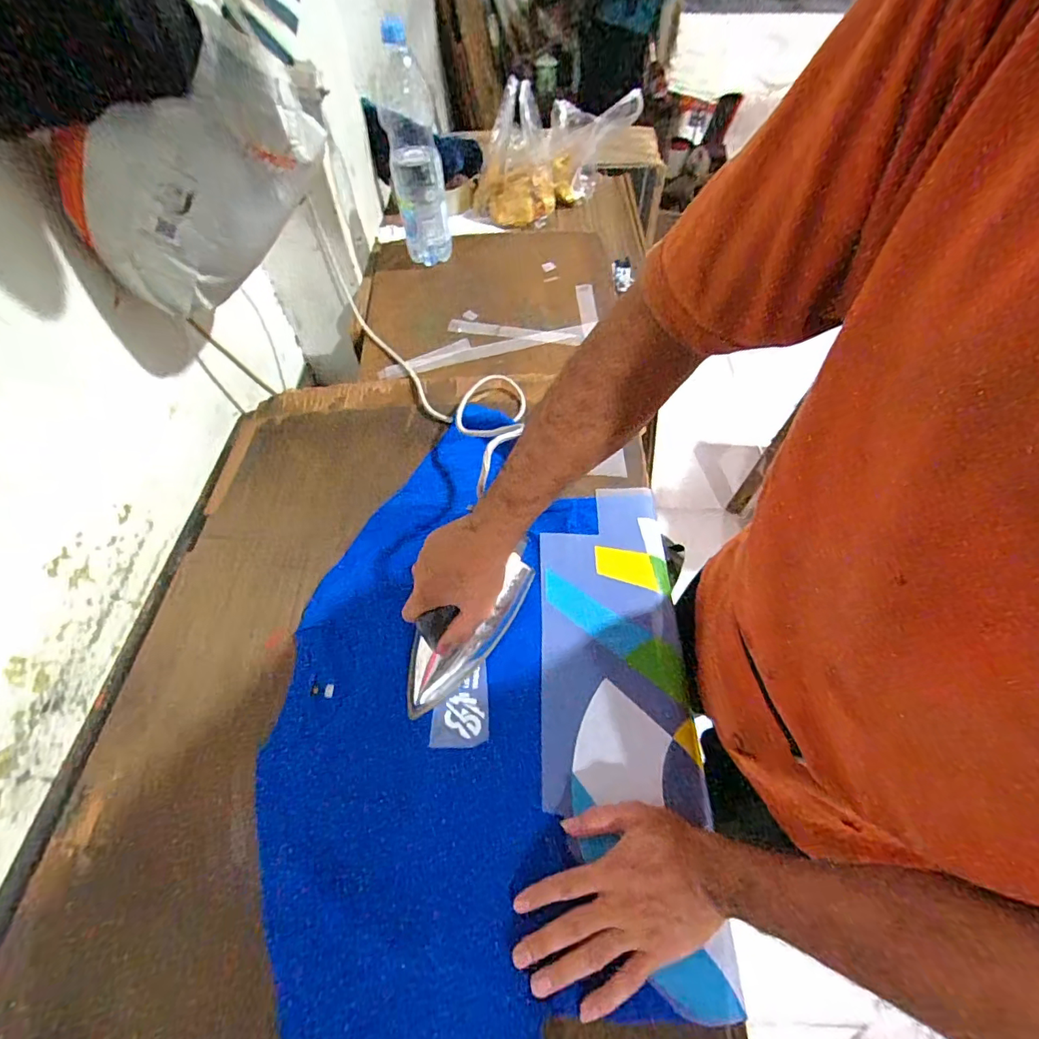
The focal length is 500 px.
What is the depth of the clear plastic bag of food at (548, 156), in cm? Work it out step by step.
Edge pixels: (474, 212), (640, 90)
Actual size ~ 44.0 cm
Size in pixels = sqrt((640 - 474)**2 + (212 - 90)**2) = 206 px
Distance from the camera = focal length * actual size / size in pixels = 500 * 44.0 / 206 = 106.8 cm
